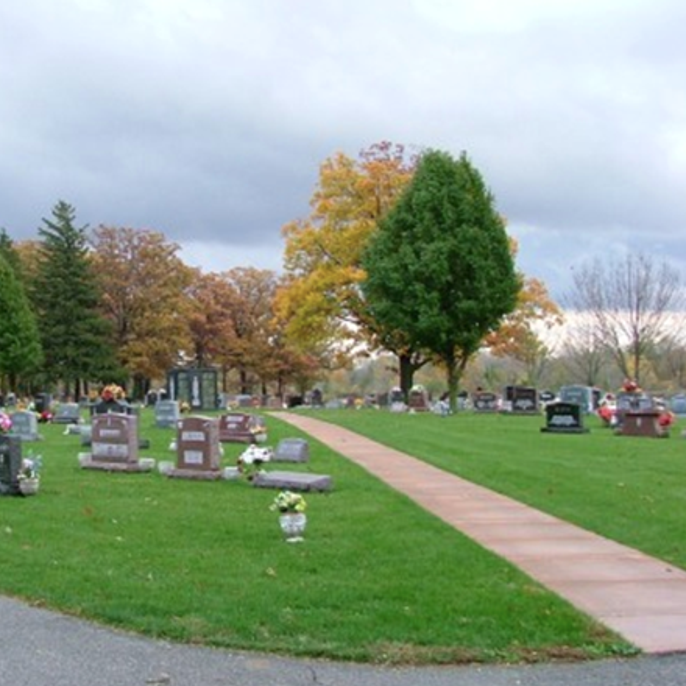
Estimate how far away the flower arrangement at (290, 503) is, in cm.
960.2
